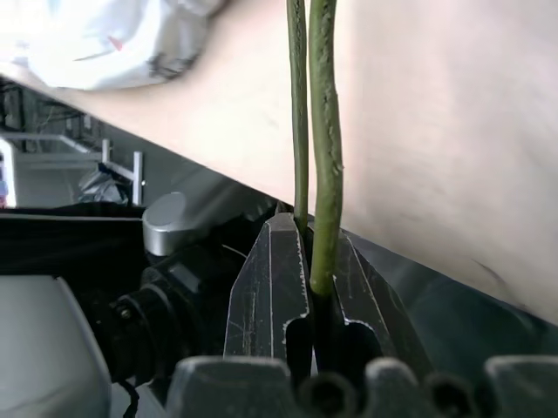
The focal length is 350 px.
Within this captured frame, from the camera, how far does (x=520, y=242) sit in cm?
9.7

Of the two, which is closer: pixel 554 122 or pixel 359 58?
pixel 554 122

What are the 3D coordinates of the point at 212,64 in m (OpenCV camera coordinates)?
(-0.029, -0.068, 0.164)

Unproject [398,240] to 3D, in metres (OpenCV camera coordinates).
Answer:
(0.044, 0.012, 0.120)

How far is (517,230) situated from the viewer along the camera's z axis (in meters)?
0.097

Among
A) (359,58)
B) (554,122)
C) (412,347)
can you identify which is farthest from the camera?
(359,58)

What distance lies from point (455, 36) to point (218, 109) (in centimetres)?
10.2

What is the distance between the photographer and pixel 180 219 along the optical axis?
0.425 meters

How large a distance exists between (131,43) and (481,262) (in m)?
0.172

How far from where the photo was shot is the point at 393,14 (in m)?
0.111

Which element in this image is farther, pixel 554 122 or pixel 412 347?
pixel 554 122

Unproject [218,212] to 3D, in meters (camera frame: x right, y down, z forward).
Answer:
(-0.068, 0.005, 0.419)

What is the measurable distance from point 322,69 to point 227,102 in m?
0.110

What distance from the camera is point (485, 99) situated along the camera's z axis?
99mm

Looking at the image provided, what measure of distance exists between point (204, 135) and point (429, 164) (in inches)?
4.23

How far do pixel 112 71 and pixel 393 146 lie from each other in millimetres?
151

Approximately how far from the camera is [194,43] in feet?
0.526

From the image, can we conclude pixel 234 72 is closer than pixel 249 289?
No

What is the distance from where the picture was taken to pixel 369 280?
6.6 cm

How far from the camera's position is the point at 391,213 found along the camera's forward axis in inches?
4.74

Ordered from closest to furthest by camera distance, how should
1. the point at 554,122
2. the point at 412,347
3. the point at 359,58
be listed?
the point at 412,347
the point at 554,122
the point at 359,58

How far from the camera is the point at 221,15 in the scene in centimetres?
15.4

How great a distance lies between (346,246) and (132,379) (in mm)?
261
